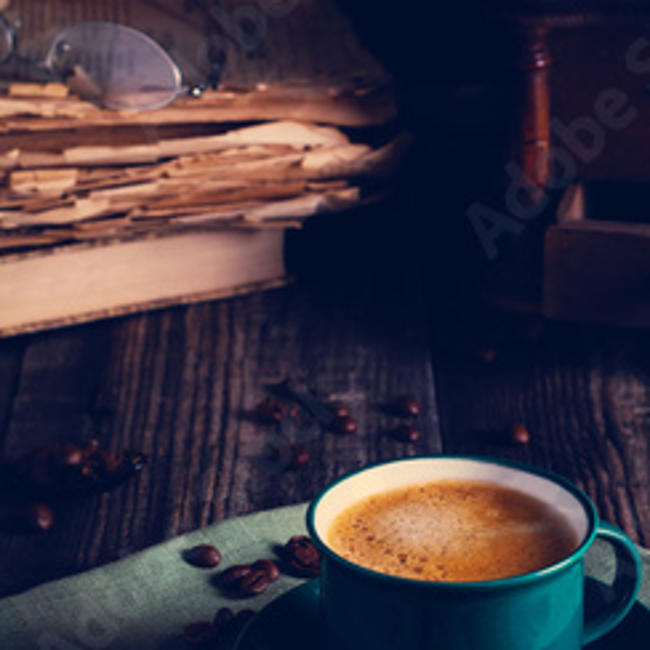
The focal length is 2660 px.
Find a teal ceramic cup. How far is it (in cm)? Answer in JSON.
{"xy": [462, 622], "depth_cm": 78.8}
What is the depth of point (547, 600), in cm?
79.8
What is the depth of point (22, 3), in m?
1.218
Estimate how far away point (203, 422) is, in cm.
107.5
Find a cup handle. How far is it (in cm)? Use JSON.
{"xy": [616, 587], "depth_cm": 85.8}
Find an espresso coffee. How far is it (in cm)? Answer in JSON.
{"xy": [451, 531], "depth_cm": 82.6}
